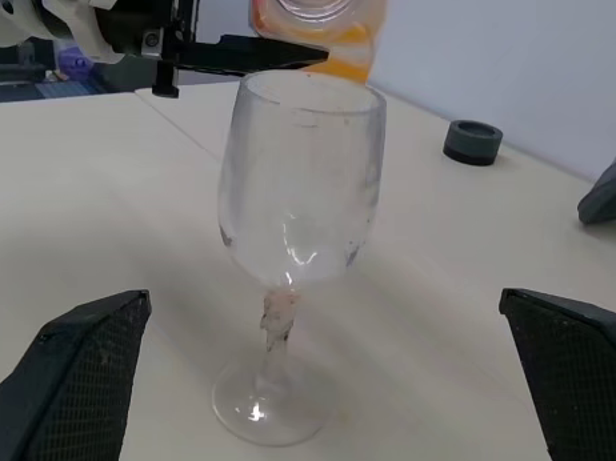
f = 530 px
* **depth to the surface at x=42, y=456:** 0.057 m
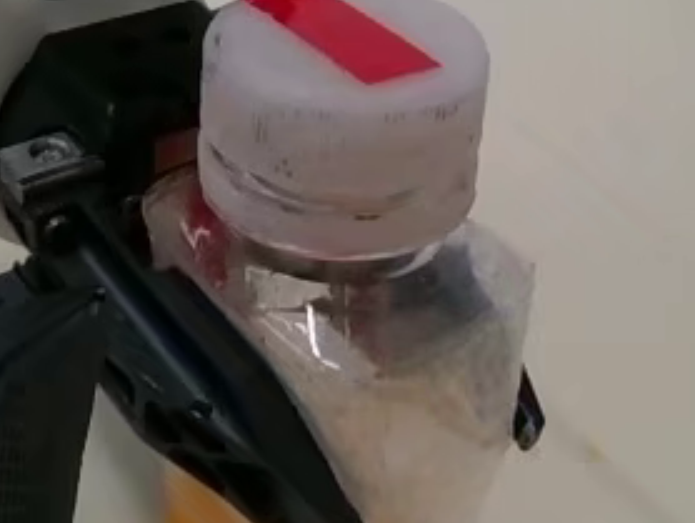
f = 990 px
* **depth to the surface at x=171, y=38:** 0.196 m
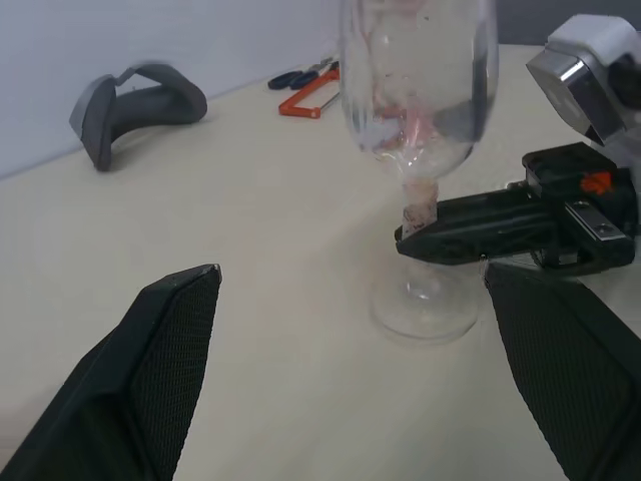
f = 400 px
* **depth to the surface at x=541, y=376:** 0.079 m
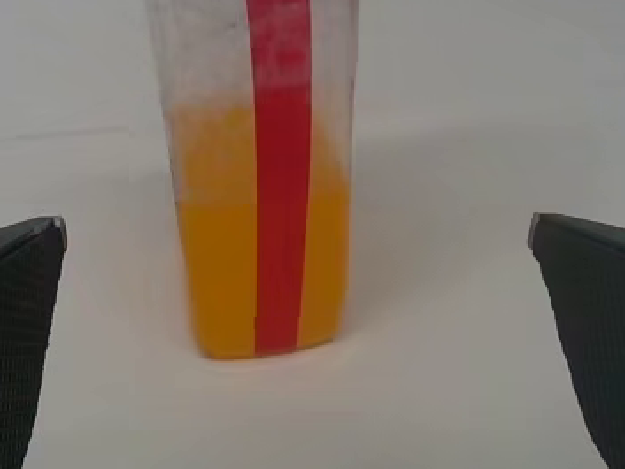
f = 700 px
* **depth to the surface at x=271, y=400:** 0.187 m
